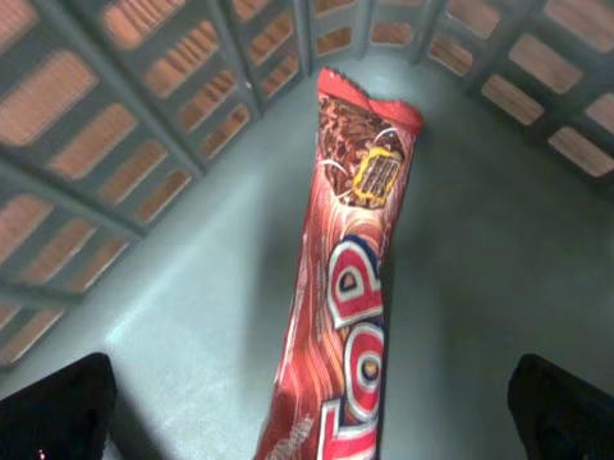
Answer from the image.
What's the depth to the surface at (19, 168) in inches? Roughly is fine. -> approximately 4 inches
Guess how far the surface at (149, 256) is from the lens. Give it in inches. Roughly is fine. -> approximately 7 inches
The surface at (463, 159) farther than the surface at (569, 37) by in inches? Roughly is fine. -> approximately 2 inches
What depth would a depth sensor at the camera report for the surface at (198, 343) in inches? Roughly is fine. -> approximately 7 inches
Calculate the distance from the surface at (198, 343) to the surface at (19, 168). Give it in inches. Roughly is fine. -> approximately 4 inches
